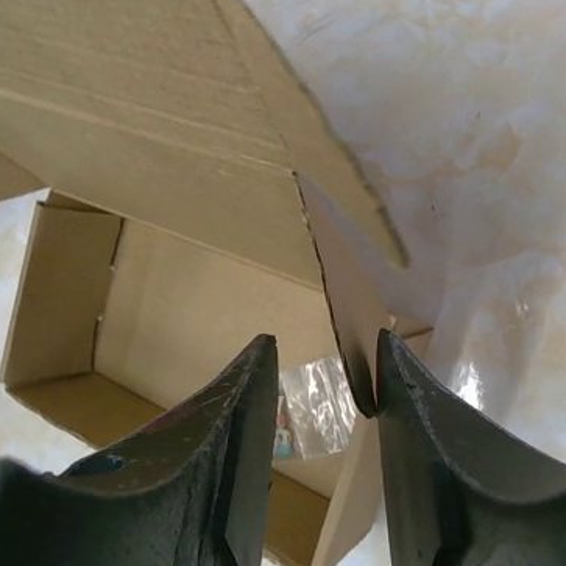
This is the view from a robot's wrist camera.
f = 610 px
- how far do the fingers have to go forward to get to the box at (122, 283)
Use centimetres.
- 12.1 cm
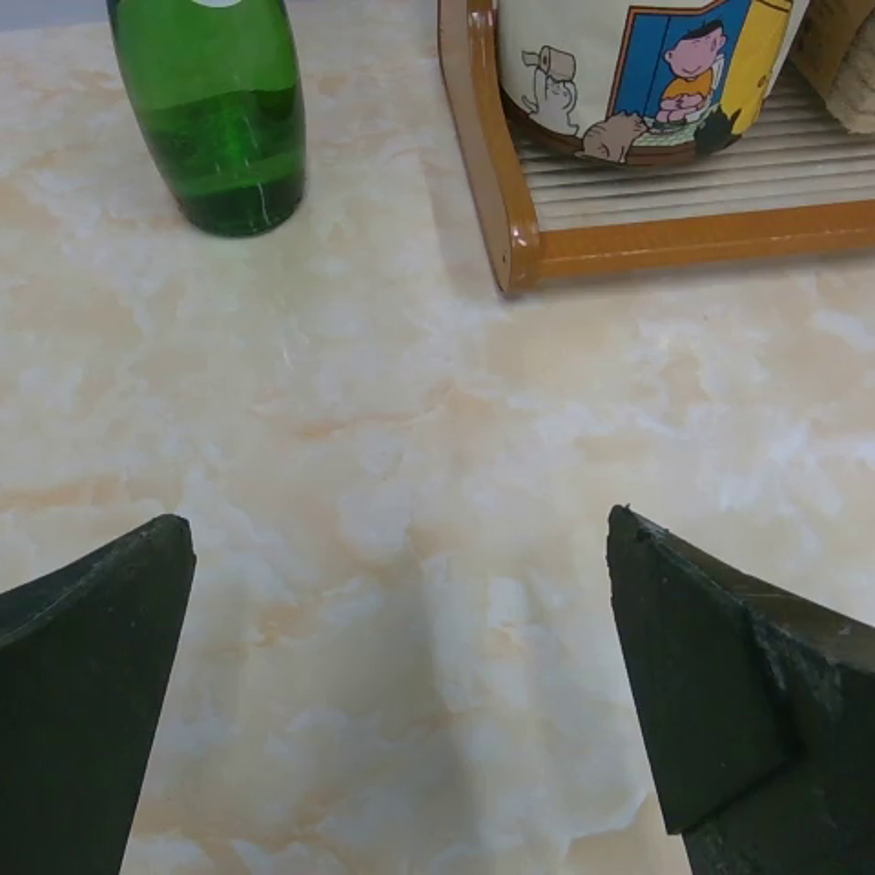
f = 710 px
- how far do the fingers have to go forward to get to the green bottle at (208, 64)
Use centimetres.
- 17.9 cm
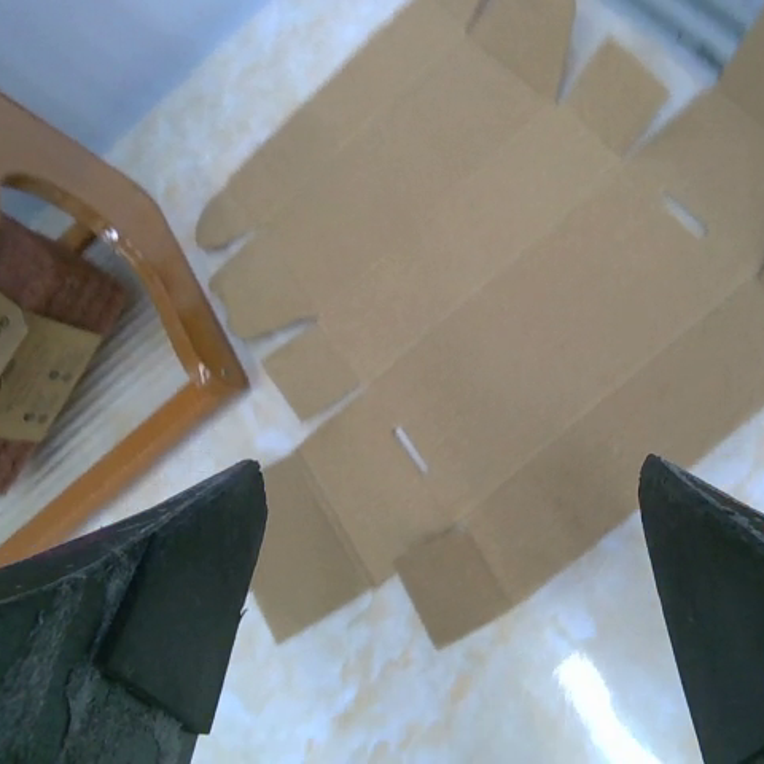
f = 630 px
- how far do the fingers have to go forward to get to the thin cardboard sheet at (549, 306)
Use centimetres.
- 15.0 cm
